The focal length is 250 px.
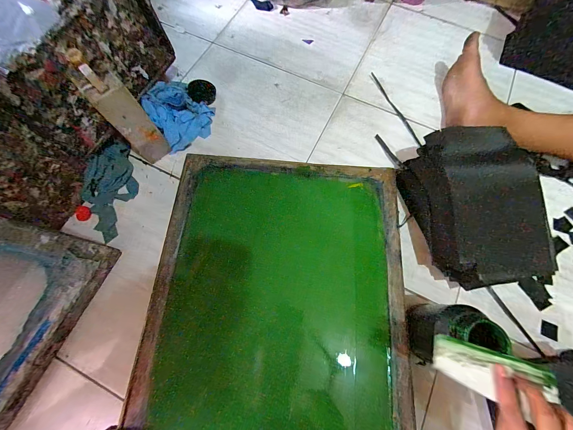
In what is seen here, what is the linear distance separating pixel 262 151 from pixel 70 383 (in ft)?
2.799

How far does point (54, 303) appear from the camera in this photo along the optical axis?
453 mm

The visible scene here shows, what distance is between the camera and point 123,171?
57.5 centimetres

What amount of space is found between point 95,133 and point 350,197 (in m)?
0.562

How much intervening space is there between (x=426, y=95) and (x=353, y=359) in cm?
65.5

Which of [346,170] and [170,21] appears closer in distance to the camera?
[346,170]

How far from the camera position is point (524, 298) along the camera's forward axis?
0.501m

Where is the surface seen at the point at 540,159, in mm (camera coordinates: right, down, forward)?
(593, -129, 594)

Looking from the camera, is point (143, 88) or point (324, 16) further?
point (324, 16)

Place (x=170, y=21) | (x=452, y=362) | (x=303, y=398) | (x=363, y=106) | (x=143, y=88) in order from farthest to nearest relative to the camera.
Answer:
(x=170, y=21), (x=363, y=106), (x=143, y=88), (x=303, y=398), (x=452, y=362)

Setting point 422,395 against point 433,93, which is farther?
point 433,93

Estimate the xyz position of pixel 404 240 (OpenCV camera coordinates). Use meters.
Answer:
(0.251, 0.053, 0.540)

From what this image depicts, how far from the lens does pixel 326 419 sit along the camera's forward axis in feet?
1.330

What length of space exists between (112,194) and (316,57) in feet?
2.061

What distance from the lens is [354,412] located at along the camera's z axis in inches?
15.95

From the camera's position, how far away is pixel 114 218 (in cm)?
55.9

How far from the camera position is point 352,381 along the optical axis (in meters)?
0.425

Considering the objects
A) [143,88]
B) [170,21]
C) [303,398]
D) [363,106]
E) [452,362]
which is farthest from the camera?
[170,21]

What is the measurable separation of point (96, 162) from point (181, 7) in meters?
0.574

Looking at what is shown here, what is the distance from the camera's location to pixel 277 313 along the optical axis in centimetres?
48.1

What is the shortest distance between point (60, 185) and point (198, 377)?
1.457 ft

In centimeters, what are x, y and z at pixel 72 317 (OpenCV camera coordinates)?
(-38.7, 18.6, 46.0)

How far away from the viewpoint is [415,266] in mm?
524
